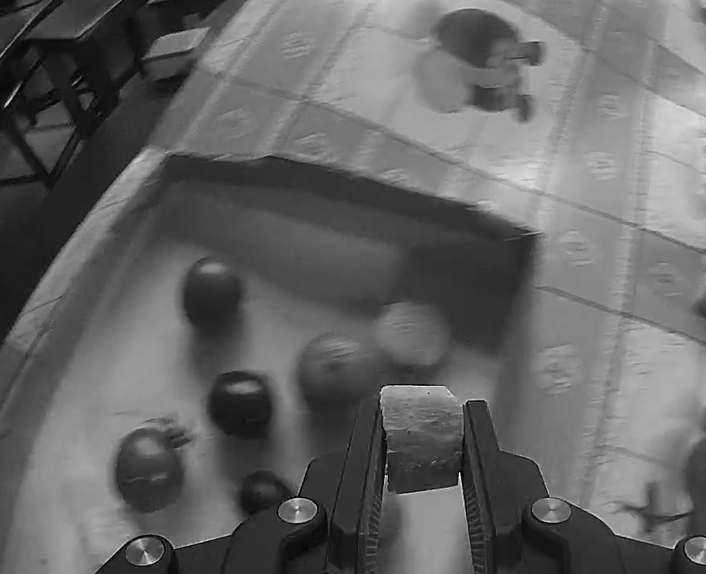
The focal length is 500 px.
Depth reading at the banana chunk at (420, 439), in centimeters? 10.6
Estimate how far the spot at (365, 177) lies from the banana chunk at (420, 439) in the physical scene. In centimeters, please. 12.8
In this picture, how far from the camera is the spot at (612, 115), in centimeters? 28.5
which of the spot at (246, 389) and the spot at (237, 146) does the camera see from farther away spot at (237, 146)
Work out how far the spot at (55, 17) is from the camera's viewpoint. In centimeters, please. 100.4
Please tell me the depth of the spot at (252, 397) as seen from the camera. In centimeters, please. 18.8
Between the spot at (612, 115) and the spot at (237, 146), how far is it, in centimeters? 23.7
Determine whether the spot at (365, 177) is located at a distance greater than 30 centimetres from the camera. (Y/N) N
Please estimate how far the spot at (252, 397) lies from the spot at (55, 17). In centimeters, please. 133.7
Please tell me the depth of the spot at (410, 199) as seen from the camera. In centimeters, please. 20.8
